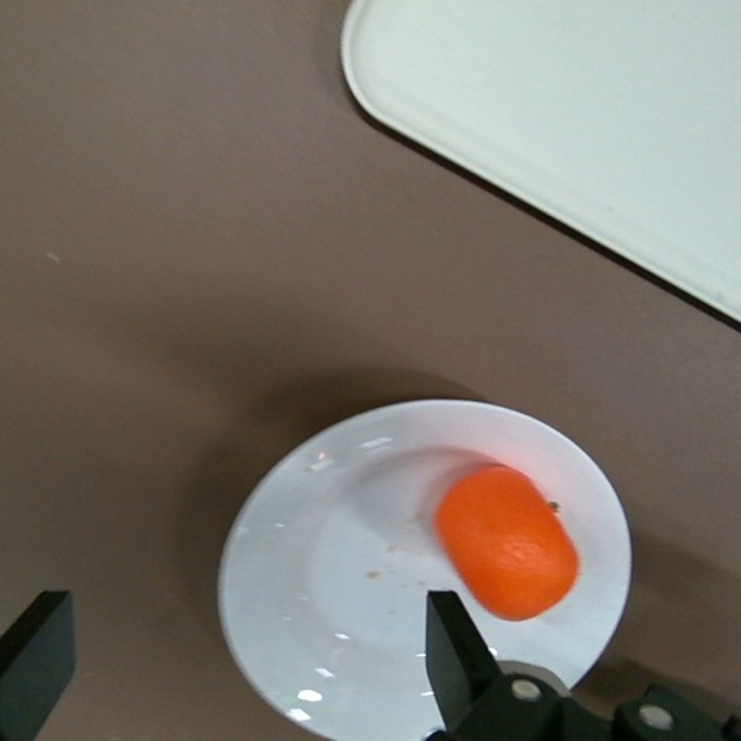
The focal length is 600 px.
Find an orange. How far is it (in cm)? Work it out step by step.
Position in the image: (508, 547)
Endpoints: (457, 572), (554, 514)
Span in the image = √((554 - 457)² + (572 - 514)²) = 113 px
True span ≈ 5.5 cm
Distance from the camera = focal length × true span / span in the image = 600 × 5.5 / 113 = 29.2 cm
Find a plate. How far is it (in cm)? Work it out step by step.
Position in the image: (334, 556)
Endpoints: (224, 634), (616, 497)
Span in the image = √((616 - 224)² + (634 - 497)²) = 415 px
True span ≈ 22.3 cm
Distance from the camera = focal length × true span / span in the image = 600 × 22.3 / 415 = 32.2 cm
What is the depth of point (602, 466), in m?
0.342
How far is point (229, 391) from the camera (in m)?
0.322
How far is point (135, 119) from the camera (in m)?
0.282
